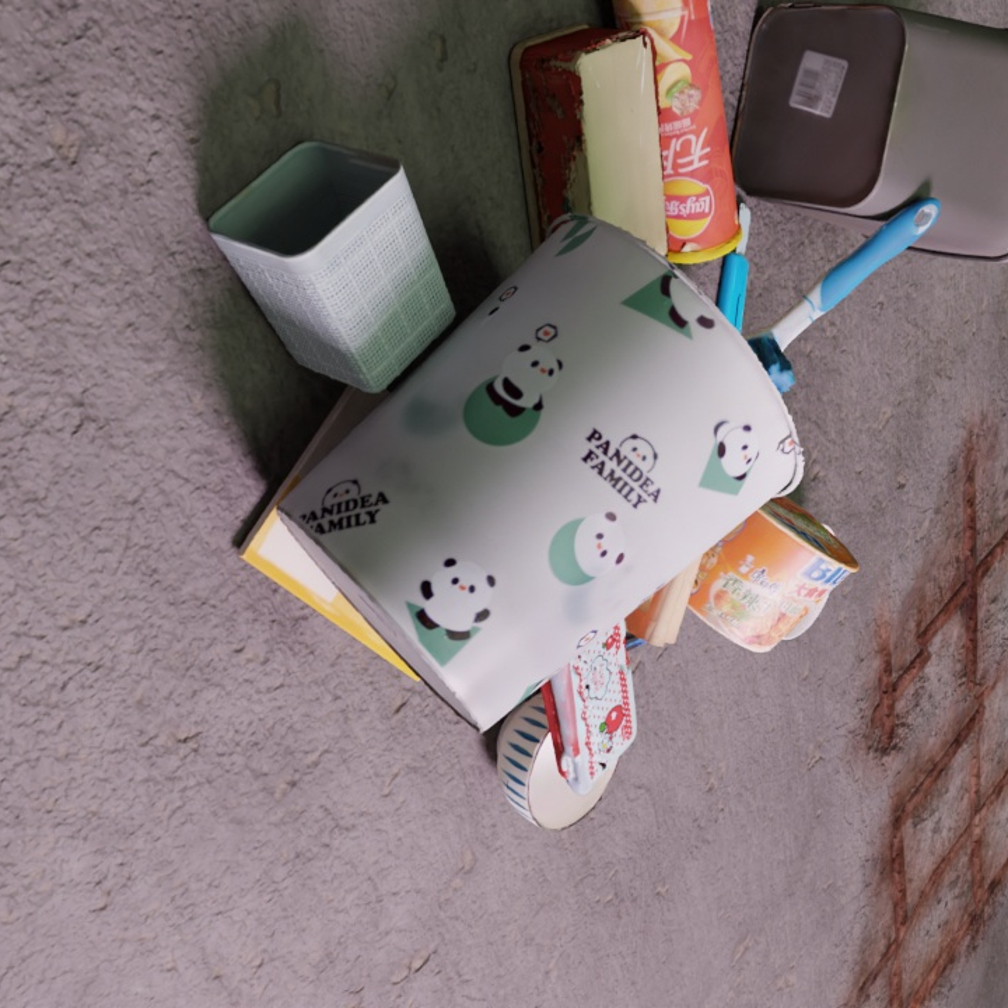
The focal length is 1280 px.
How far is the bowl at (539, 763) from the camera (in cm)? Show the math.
Endpoints: (498, 728), (595, 806)
Actual size ≈ 10.2 cm
Size in pixels = √((595 − 498)² + (806 − 728)²) = 124 px
Distance = focal length × actual size ÷ size in pixels = 1280 × 10.2 ÷ 124 = 105.3 cm
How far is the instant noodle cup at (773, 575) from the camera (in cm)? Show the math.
Endpoints: (818, 520), (720, 634)
Actual size ≈ 13.3 cm
Size in pixels = √((818 − 720)² + (634 − 520)²) = 150 px
Distance = focal length × actual size ÷ size in pixels = 1280 × 13.3 ÷ 150 = 113.5 cm
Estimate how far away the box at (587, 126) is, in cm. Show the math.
Endpoints: (638, 32), (657, 252)
Actual size ≈ 15.3 cm
Size in pixels = √((657 − 638)² + (252 − 32)²) = 221 px
Distance = focal length × actual size ÷ size in pixels = 1280 × 15.3 ÷ 221 = 88.6 cm
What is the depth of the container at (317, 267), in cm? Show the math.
Endpoints: (278, 159), (415, 359)
Actual size ≈ 14.1 cm
Size in pixels = √((415 − 278)² + (359 − 159)²) = 242 px
Distance = focal length × actual size ÷ size in pixels = 1280 × 14.1 ÷ 242 = 74.6 cm
